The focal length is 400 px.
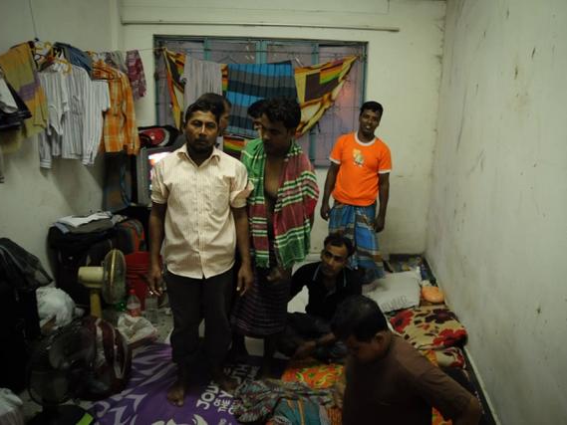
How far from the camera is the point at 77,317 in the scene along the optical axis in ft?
10.1

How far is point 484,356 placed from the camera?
7.58ft

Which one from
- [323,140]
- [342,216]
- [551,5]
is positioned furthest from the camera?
[323,140]

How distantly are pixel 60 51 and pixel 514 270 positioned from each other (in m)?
3.44

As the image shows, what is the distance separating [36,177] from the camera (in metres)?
3.11

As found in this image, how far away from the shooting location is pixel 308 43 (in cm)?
421

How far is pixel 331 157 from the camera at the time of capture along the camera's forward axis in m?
3.52

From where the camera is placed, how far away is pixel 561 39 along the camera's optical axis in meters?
1.62

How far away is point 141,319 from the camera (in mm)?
2899

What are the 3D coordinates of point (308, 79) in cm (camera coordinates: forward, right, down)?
(416, 26, -137)

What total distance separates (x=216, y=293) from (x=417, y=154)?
9.99 ft

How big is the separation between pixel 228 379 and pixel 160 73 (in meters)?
3.28

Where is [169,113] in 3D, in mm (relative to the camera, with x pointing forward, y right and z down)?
(4412, -1225, -1066)

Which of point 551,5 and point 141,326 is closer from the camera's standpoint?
point 551,5

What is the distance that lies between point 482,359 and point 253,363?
4.50ft

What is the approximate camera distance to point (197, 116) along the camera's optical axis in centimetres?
187

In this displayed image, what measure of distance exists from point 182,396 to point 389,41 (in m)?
3.74

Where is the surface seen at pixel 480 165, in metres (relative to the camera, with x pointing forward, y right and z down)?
(2.60, 1.29, -0.31)

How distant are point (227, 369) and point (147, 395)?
18.4 inches

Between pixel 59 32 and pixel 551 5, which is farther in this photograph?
pixel 59 32

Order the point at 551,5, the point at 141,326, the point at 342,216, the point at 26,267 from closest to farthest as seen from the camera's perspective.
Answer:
the point at 551,5, the point at 26,267, the point at 141,326, the point at 342,216

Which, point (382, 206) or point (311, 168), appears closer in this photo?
point (311, 168)

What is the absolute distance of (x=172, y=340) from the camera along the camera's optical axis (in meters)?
2.11
